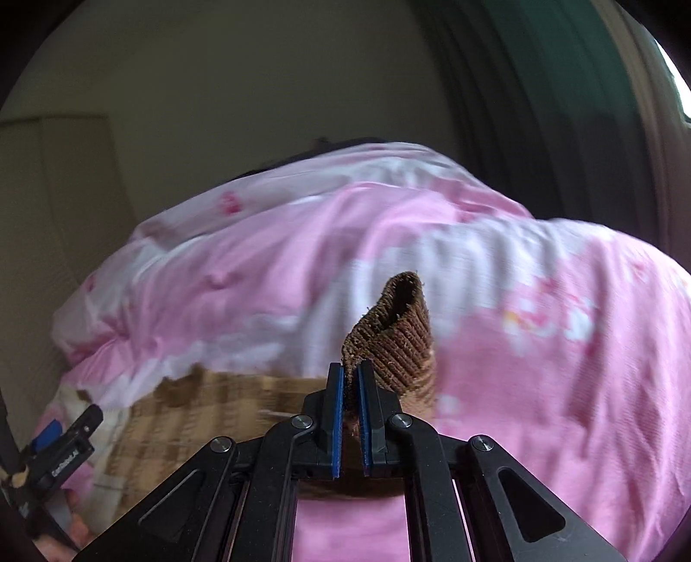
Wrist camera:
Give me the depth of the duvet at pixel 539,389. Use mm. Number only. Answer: 196
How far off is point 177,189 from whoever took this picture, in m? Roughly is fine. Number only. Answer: 1.81
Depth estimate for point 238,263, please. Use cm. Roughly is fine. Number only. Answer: 42
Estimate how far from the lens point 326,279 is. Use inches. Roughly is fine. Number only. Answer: 14
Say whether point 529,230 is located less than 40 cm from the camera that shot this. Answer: Yes.
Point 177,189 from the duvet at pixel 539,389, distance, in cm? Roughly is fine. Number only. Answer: 253
